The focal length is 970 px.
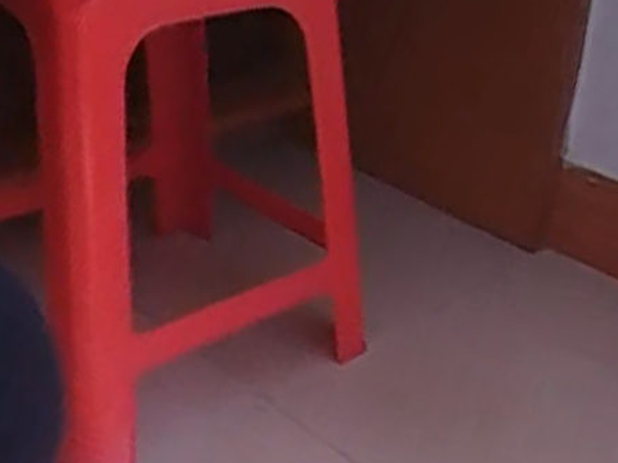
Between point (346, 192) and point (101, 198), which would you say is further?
point (346, 192)

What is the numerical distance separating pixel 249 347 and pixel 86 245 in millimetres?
311

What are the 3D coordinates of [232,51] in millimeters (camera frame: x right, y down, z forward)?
(-102, -242, 1311)

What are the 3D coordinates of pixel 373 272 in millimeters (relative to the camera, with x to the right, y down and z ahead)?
(86, 55, 1273)

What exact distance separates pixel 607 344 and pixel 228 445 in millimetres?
485

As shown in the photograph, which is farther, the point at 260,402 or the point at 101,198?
the point at 260,402

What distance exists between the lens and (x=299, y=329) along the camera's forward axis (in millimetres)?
1085

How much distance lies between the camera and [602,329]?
117.6 cm

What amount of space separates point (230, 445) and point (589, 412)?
398 millimetres

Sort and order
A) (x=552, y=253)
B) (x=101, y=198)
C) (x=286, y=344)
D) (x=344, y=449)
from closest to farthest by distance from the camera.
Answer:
(x=101, y=198)
(x=344, y=449)
(x=286, y=344)
(x=552, y=253)

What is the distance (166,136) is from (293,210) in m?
0.195

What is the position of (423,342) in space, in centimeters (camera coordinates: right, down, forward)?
(14.3, 13.8, 120.5)

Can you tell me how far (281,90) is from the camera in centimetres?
129.7

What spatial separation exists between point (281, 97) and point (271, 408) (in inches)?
19.04

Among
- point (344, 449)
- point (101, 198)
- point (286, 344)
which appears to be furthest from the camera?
point (286, 344)

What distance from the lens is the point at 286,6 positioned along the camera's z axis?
33.75 inches

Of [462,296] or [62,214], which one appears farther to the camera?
[462,296]

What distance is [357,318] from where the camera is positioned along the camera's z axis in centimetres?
103.5

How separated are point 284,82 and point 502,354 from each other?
453 mm

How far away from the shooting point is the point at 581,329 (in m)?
1.185

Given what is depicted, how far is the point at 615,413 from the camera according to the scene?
1039 mm

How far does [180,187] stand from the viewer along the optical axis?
1.228 metres

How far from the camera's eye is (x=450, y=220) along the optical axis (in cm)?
135.2
